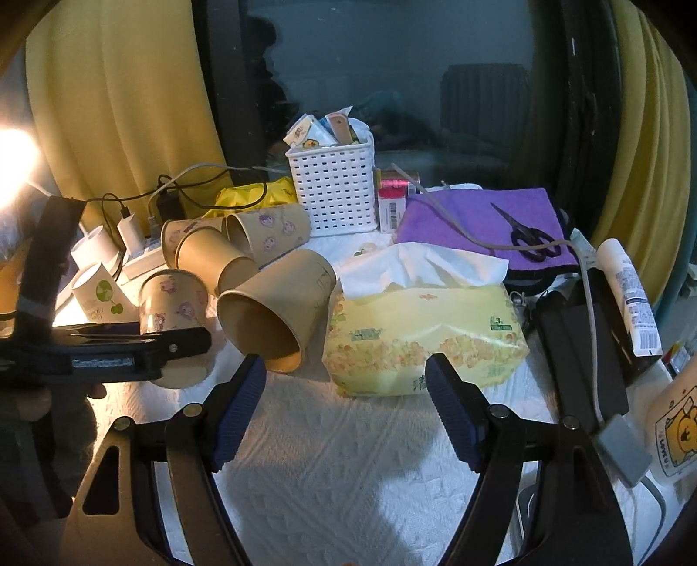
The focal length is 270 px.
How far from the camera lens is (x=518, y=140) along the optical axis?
60.1 centimetres

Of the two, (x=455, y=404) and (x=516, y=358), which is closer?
(x=455, y=404)

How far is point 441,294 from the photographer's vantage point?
15.5cm

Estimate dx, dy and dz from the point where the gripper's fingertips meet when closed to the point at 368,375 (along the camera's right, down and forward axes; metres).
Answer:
(0.013, 0.015, 0.016)

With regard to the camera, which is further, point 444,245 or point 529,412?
point 444,245

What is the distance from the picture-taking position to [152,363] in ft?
0.394

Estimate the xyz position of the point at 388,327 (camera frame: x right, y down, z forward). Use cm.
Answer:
(2.5, 2.4, 14.8)

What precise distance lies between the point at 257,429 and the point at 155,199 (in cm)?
37.1

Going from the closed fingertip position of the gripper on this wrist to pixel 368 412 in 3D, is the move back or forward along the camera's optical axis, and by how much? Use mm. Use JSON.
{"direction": "forward", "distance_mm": 31}

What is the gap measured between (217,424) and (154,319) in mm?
148

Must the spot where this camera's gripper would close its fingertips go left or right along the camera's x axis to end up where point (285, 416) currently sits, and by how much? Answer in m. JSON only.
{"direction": "left", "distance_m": 0.042}

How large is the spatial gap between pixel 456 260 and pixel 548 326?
0.093 m

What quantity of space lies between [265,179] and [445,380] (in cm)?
41.1

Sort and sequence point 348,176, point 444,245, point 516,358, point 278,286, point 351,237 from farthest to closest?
point 351,237
point 348,176
point 444,245
point 278,286
point 516,358

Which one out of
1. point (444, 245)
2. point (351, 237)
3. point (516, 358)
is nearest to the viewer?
point (516, 358)

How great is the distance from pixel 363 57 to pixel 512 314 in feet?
1.647

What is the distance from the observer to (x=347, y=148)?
0.276m

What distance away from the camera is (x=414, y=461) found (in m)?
0.131

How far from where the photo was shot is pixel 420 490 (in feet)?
0.379

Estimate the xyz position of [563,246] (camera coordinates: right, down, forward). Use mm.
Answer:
(233, -40, 213)

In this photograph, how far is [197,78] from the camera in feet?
0.786

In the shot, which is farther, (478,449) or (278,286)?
(278,286)

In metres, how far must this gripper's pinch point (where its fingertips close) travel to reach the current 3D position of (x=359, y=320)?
0.031

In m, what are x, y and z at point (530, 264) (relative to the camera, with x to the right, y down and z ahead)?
(0.177, -0.019, 0.211)

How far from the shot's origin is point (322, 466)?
0.135 meters

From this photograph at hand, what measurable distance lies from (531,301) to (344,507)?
0.220 meters

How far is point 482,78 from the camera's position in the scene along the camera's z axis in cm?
45.6
